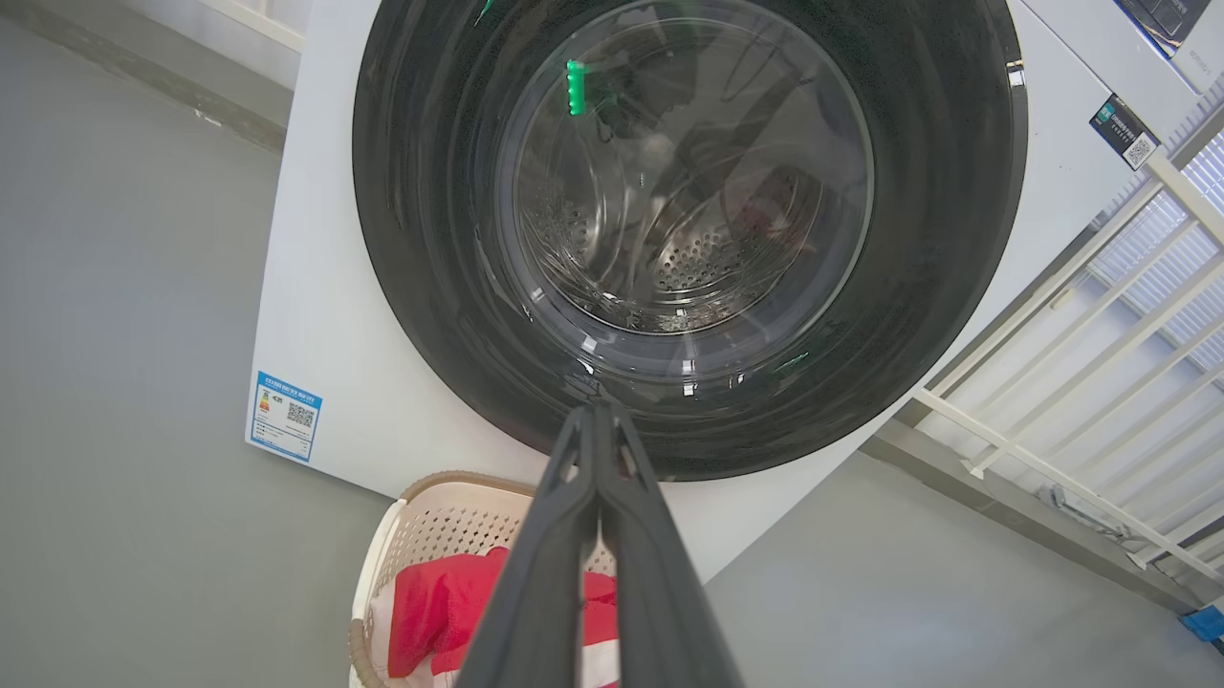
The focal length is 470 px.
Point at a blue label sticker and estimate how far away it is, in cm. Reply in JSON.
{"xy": [287, 409], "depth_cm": 45.0}
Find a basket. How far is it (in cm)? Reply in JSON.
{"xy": [456, 514], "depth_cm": 45.2}
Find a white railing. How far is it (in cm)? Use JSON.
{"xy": [1077, 404], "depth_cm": 109.5}
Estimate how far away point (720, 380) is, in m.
0.409
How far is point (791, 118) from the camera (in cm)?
32.7
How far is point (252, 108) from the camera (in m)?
0.922
